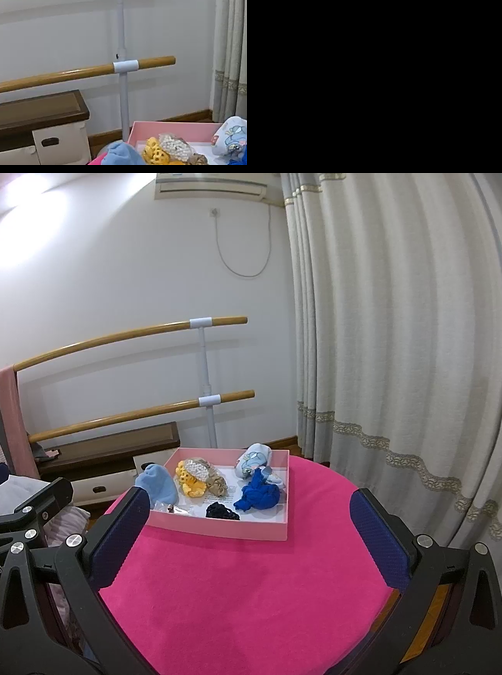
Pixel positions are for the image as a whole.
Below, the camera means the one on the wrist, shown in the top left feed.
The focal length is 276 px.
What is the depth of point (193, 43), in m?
2.08
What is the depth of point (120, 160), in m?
0.49
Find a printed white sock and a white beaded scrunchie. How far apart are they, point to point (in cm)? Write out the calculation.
Printed white sock: pixel (231, 136), depth ≈ 55.3 cm
White beaded scrunchie: pixel (177, 145), depth ≈ 54.3 cm
Gap across the image ≈ 11.6 cm
Depth gap = 55.3 - 54.3 = 1.0 cm
Distance = sqrt(gap across the image^2 + depth gap^2) = sqrt(11.6^2 + 1.0^2) = 11.6 cm
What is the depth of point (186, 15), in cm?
196.6
